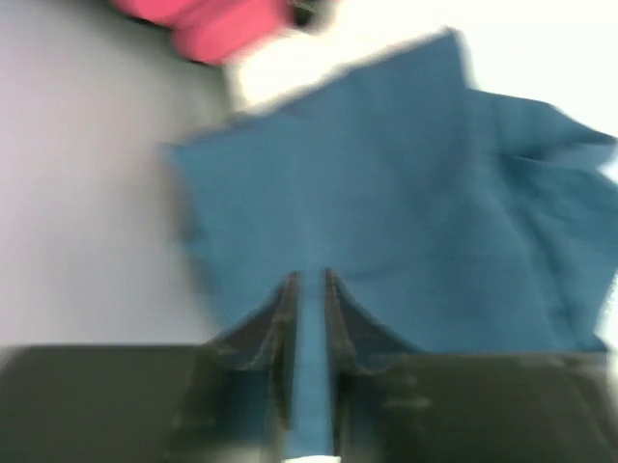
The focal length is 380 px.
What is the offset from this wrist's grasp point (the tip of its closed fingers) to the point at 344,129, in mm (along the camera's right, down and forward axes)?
(20, -82, 81)

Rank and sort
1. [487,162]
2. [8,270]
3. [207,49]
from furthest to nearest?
[207,49], [487,162], [8,270]

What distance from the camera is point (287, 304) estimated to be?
0.386 feet

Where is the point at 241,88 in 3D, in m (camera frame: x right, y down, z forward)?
(-0.057, -0.113, 0.295)

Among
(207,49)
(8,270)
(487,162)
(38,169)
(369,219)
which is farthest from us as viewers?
(207,49)

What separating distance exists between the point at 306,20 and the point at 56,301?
23.9 centimetres

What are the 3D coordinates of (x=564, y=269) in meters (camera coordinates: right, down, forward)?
(0.136, 0.020, 0.203)

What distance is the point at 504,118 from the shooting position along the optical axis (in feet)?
0.753

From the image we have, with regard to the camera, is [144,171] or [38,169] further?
[144,171]

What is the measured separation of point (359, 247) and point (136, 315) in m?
0.143

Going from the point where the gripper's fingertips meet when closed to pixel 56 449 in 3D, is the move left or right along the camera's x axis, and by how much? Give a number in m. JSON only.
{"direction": "left", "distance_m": 0.018}

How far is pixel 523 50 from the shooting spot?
24.0 cm

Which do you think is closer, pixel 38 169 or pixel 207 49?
pixel 38 169

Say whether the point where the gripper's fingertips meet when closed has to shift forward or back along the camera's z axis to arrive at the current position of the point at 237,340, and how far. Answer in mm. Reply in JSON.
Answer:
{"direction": "back", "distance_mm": 67}

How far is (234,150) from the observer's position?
0.227 metres

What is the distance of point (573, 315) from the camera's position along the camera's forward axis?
0.665 feet

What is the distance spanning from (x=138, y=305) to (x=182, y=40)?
0.185 metres

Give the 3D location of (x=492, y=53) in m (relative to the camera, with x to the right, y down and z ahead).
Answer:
(0.117, -0.117, 0.245)

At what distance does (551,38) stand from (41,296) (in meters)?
0.321

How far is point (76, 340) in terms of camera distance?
0.185 m

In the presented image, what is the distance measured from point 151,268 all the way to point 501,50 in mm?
268

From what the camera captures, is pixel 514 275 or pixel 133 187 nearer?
pixel 514 275

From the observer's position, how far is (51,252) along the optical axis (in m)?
0.183

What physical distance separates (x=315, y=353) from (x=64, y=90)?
21.8cm

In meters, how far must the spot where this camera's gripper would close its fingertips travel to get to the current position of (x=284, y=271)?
0.105

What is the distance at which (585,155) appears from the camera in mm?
193

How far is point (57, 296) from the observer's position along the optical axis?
0.181m
